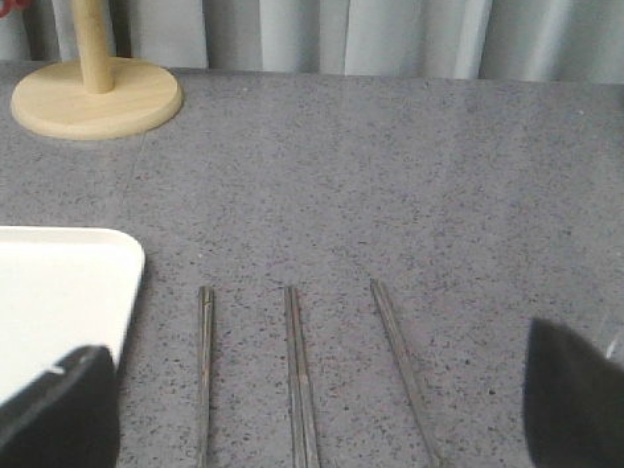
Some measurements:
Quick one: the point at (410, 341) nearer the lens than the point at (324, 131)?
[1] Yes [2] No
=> 1
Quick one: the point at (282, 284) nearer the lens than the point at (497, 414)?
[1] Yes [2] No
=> 2
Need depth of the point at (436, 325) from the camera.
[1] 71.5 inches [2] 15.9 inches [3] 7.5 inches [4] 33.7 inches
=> 2
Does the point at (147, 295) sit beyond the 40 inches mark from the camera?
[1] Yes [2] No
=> 2
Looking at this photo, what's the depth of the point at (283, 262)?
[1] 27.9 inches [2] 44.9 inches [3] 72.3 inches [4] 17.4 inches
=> 4
